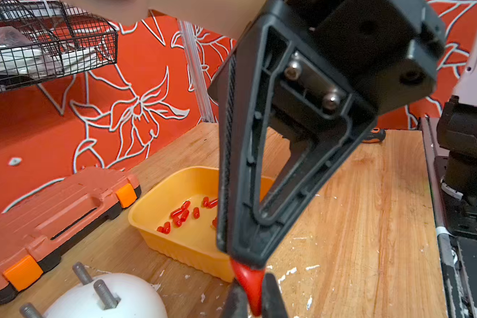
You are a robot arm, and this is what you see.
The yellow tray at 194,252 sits 312 millimetres from the camera.
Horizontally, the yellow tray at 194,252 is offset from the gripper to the left.
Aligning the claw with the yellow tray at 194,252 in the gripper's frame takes 75 millimetres left and 165 millimetres down.
